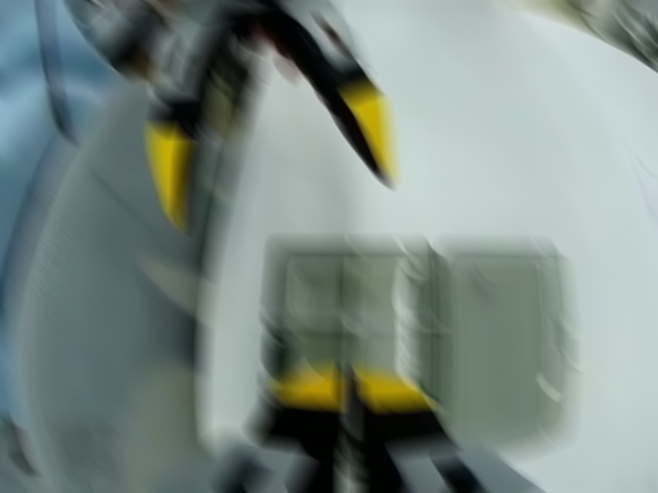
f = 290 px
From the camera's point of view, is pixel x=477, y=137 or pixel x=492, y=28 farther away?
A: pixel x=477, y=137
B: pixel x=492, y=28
B
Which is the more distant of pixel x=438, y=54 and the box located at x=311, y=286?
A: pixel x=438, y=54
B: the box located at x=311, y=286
A
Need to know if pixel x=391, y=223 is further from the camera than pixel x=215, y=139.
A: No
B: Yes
A
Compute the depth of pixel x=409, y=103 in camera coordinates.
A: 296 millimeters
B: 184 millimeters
A
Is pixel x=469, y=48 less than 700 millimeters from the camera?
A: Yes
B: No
A
